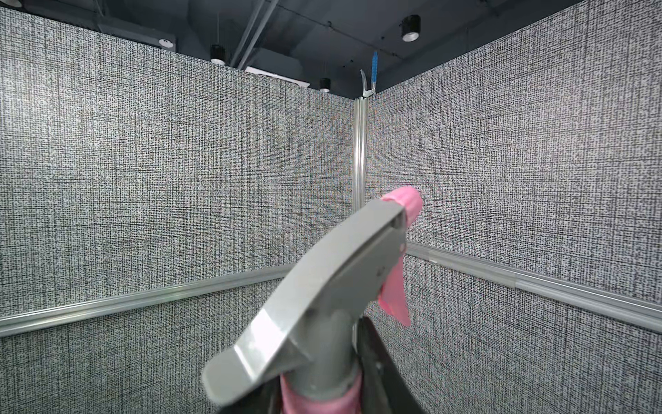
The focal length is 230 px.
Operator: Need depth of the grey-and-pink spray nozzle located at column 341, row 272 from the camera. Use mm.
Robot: 73
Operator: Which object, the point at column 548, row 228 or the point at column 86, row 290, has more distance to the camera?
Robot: point at column 86, row 290
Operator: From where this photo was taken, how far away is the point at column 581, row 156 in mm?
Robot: 402
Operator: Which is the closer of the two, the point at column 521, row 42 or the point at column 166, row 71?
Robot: point at column 521, row 42
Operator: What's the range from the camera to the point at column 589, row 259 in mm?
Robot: 396
